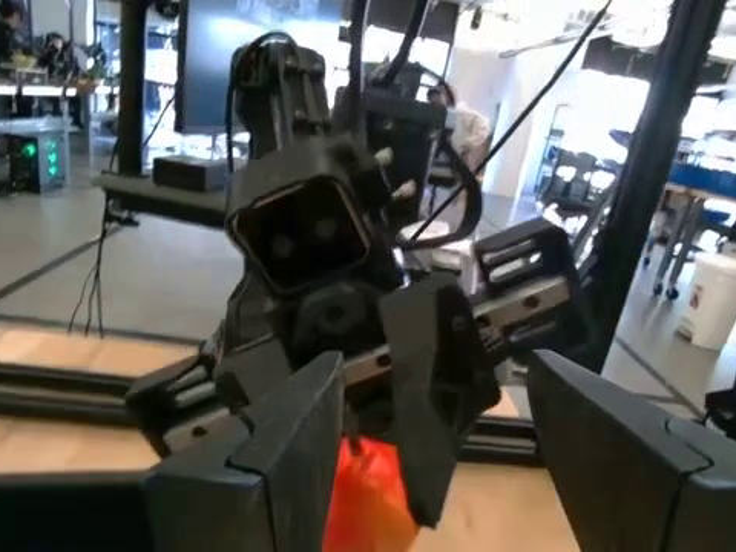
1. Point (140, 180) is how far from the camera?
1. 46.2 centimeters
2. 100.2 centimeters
2
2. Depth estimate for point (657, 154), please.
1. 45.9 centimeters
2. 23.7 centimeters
1
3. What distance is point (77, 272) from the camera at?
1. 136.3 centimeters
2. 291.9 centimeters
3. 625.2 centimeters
2
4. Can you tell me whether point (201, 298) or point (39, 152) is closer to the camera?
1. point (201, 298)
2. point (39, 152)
1
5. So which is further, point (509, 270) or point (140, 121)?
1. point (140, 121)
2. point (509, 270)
1
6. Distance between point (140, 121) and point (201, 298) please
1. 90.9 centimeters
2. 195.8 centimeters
2
